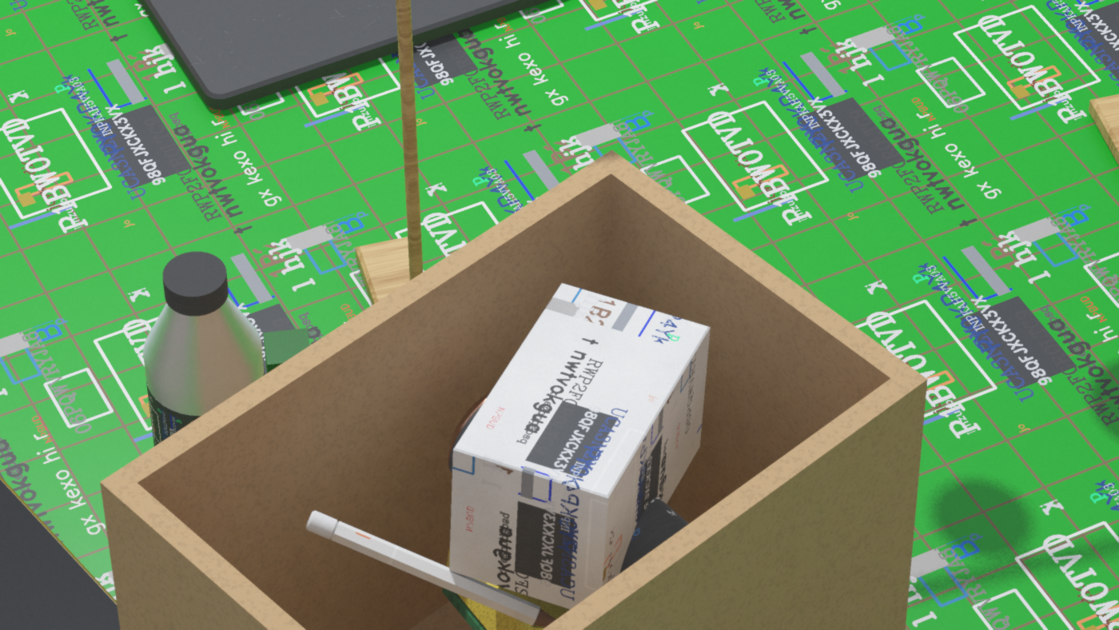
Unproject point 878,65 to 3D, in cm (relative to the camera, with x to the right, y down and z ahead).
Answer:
(17.8, -13.9, 215.7)

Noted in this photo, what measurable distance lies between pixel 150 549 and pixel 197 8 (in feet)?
1.962

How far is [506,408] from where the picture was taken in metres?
1.674

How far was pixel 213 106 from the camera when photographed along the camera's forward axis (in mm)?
2133

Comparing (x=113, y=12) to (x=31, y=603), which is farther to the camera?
(x=113, y=12)

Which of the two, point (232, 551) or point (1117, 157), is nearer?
point (232, 551)

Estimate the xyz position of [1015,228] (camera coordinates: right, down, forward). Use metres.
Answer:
(0.243, -0.046, 2.067)

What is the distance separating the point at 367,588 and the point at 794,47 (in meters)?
0.494

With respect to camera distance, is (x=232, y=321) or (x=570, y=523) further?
(x=232, y=321)

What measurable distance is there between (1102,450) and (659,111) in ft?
1.097

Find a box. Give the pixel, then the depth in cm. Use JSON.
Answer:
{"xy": [576, 446], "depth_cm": 165.7}

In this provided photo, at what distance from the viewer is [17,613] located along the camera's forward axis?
6.151 ft

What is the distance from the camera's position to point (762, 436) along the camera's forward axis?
5.896 ft

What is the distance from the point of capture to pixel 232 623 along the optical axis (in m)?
1.618

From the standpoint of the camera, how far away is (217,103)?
2.130 meters

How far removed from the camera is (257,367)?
184.4 cm

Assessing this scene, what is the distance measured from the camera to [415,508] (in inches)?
71.53

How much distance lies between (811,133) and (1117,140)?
16.6 cm
